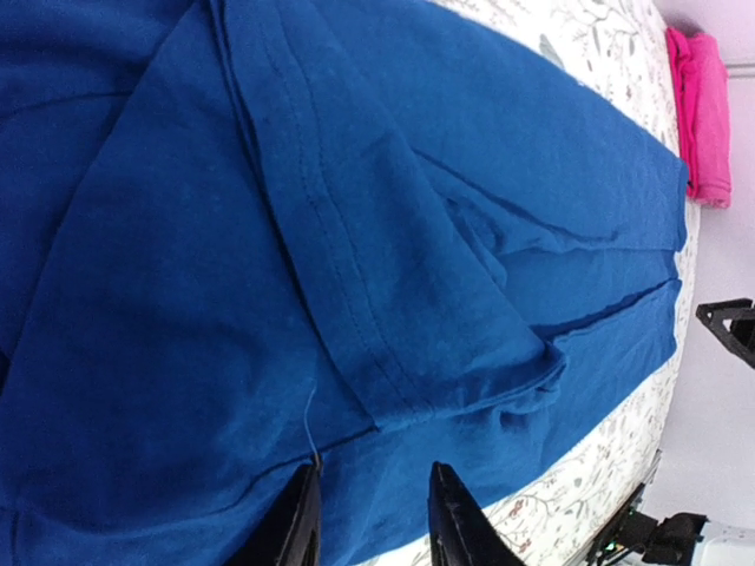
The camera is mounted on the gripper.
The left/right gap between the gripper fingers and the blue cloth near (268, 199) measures 1.1 inches to the left.
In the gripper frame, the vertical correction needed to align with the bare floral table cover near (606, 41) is 6.0 inches up.
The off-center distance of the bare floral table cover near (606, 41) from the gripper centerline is 7.3 inches to the right.
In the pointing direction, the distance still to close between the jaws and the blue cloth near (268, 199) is 1.6 inches.
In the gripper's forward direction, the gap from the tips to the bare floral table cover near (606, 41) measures 9.6 inches.
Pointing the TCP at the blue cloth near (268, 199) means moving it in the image up.
